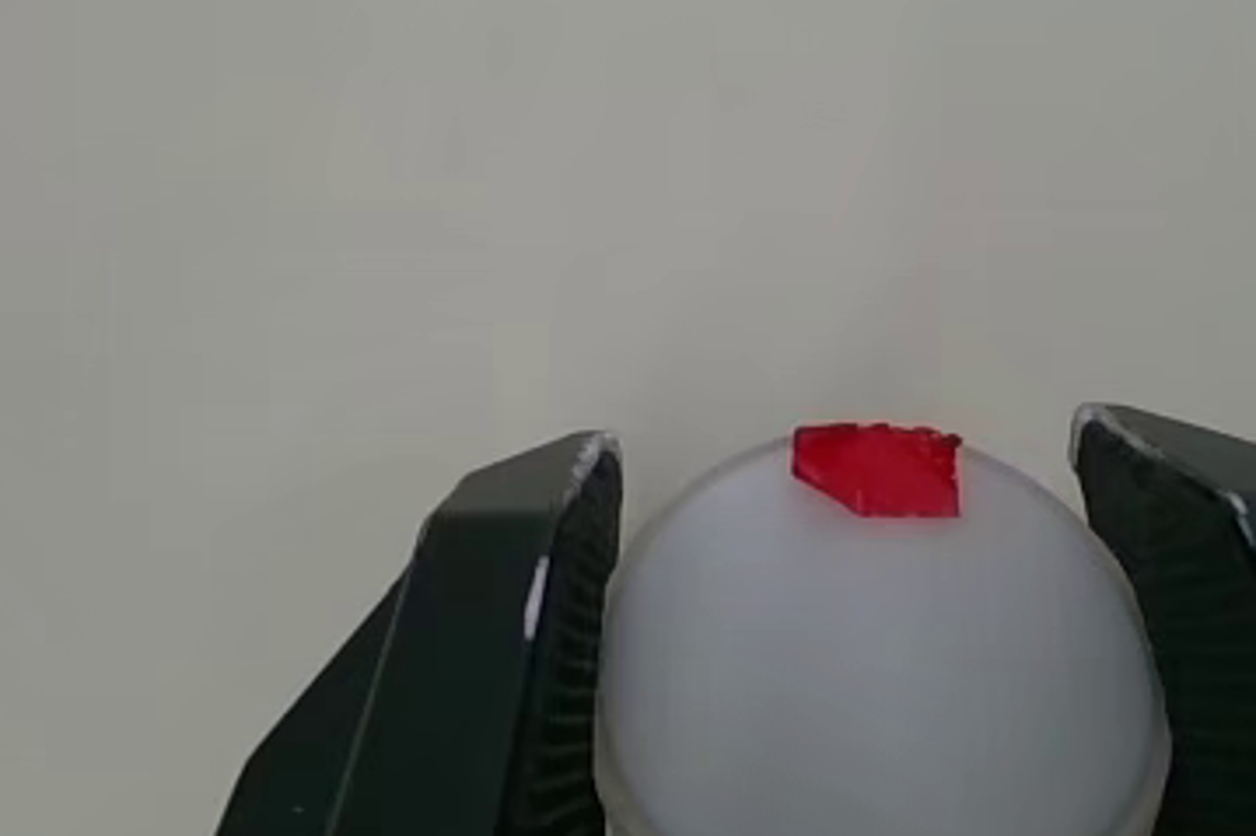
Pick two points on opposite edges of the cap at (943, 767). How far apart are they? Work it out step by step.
Physical span ≈ 3.2 cm
Opposite edges: (598, 747), (1164, 780)
Apparent span = √((1164 − 598)² + (780 − 747)²) = 567 px
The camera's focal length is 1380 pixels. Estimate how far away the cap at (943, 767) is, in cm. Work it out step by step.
Depth = focal length × physical span / apparent span = 1380 × 3.2 / 567 = 7.8 cm
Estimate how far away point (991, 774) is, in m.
0.075
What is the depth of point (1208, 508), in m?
0.078
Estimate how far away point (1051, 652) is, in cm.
8.0
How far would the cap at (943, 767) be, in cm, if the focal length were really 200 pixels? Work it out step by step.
Depth = focal length × physical span / apparent span = 200 × 3.2 / 567 = 1.1 cm
